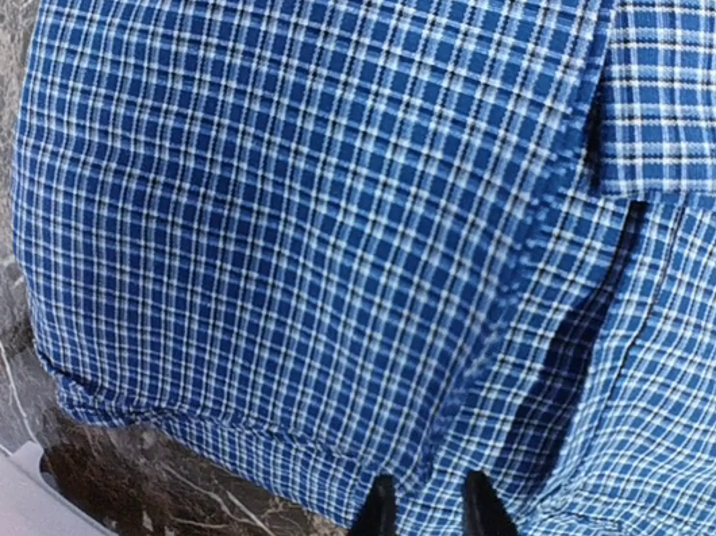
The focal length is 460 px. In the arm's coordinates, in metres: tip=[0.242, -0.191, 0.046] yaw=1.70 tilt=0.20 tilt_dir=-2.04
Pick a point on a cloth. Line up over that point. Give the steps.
Cloth: at (419, 203)
Where the gripper would land: (443, 436)
Gap right in the image ≈ -0.005 m
Gap up in the image ≈ 0.059 m
Image right, in the arm's axes = (cos(yaw), sin(yaw)) = (cos(1.70), sin(1.70)) = (-0.129, 0.992)
Image up, in the arm's axes = (-sin(yaw), cos(yaw)) = (-0.992, -0.129)
Move = gap right * image right + gap up * image up = -0.005 * (-0.129, 0.992) + 0.059 * (-0.992, -0.129) = (-0.058, -0.013) m
Goal = tip + move = (0.242, -0.191) + (-0.058, -0.013) = (0.184, -0.204) m
Length of the move = sqrt((-0.058)^2 + (-0.013)^2) = 0.059 m
Lined up before the move (within 0.02 m)? 0.059 >= 0.02, so no
